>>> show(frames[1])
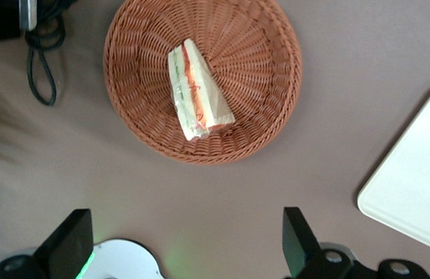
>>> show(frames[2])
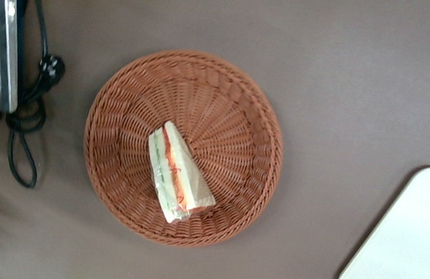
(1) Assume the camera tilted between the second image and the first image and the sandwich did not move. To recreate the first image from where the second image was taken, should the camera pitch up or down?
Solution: Down
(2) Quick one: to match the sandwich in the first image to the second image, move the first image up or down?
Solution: Down
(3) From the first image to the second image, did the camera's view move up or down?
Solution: Up
